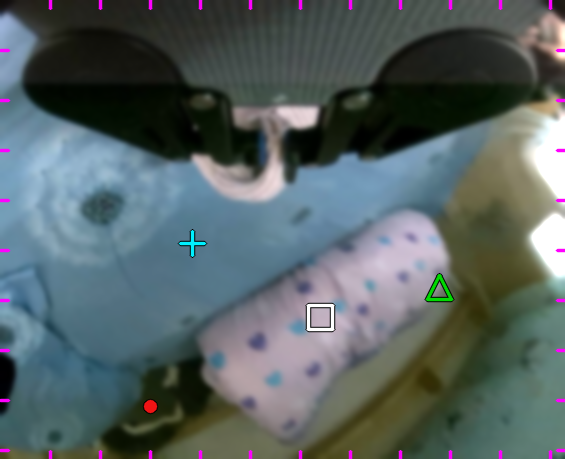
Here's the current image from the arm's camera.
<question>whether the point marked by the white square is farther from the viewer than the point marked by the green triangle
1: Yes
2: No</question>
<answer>2</answer>
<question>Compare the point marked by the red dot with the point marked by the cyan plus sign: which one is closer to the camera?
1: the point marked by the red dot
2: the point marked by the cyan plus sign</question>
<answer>2</answer>
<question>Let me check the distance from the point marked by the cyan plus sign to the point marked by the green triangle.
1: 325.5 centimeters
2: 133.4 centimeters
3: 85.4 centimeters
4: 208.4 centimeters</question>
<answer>3</answer>
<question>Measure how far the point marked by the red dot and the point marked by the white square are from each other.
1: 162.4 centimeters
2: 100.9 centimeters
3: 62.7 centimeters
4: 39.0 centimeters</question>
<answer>3</answer>
